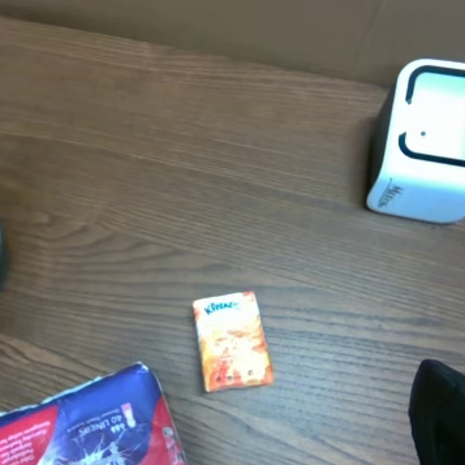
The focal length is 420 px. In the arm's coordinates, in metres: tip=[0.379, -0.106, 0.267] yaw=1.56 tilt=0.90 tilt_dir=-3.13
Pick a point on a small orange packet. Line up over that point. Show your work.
Small orange packet: pixel (237, 366)
Spot straight below the gripper: (186, 422)
Offset right in the image ≈ 0.040 m
Offset up in the image ≈ 0.040 m
Image right, in the arm's axes = (cos(yaw), sin(yaw)) = (cos(1.56), sin(1.56)) = (0.011, 1.000)
Image up, in the arm's axes = (-sin(yaw), cos(yaw)) = (-1.000, 0.011)
Move = offset right · image right + offset up · image up = 0.040 · (0.011, 1.000) + 0.040 · (-1.000, 0.011) = (-0.040, 0.040) m
New position = tip + move = (0.379, -0.106) + (-0.040, 0.040) = (0.339, -0.066) m
Length of the move = √((-0.040)² + 0.040²) = 0.057 m
Lined up before moving (within 0.02 m)? 0.057 ≥ 0.02, so no
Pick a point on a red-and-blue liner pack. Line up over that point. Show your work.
Red-and-blue liner pack: pixel (100, 427)
Spot straight below the gripper: (186, 422)
Offset right in the image ≈ -0.059 m
Offset up in the image ≈ -0.006 m
Image right, in the arm's axes = (cos(yaw), sin(yaw)) = (cos(1.56), sin(1.56)) = (0.011, 1.000)
Image up, in the arm's axes = (-sin(yaw), cos(yaw)) = (-1.000, 0.011)
Move = offset right · image right + offset up · image up = -0.059 · (0.011, 1.000) + (-0.006) · (-1.000, 0.011) = (0.005, -0.059) m
New position = tip + move = (0.379, -0.106) + (0.005, -0.059) = (0.384, -0.165) m
Length of the move = √(0.005² + (-0.059)²) = 0.059 m
Lined up before moving (within 0.02 m)? 0.059 ≥ 0.02, so no
